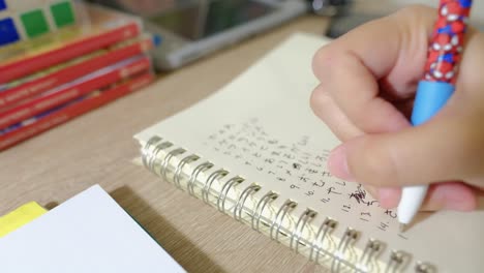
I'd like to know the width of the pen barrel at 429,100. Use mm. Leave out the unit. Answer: 10
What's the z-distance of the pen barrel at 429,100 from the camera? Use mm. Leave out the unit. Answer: 190
